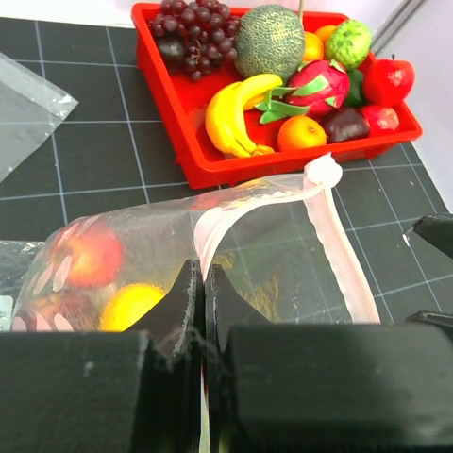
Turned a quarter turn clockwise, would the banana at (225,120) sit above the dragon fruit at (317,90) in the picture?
Yes.
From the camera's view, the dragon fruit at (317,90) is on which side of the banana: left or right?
Right.
